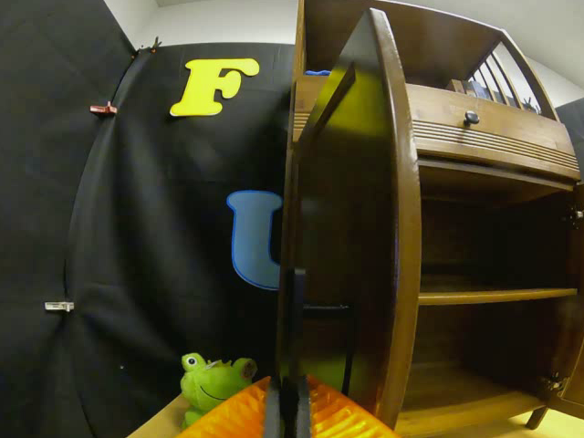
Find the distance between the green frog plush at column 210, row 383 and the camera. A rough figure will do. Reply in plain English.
The depth of the green frog plush at column 210, row 383 is 41 cm.

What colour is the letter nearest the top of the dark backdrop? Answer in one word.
Yellow

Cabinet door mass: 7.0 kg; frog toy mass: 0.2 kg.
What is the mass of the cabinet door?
7.0 kg

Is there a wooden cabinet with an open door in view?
Yes, there is.

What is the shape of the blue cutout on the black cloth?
It is shaped like the letter U, partly hidden by the cabinet door.

